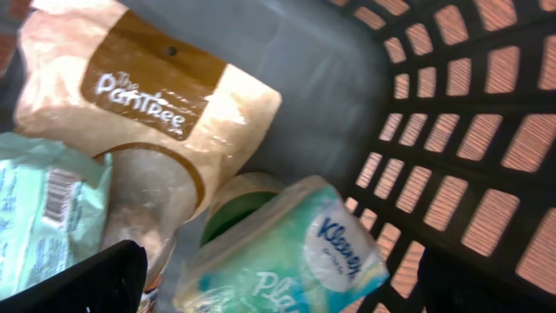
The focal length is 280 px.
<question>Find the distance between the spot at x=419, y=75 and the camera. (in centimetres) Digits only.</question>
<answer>17.0</answer>
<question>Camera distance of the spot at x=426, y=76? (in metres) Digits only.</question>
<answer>0.165</answer>
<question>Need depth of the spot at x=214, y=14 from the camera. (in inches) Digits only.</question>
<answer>7.4</answer>
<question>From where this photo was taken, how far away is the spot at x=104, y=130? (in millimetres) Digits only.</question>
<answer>173</answer>
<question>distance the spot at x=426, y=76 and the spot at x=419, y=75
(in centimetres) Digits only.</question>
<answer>0.6</answer>
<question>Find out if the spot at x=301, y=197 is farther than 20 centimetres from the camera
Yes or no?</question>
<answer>no</answer>
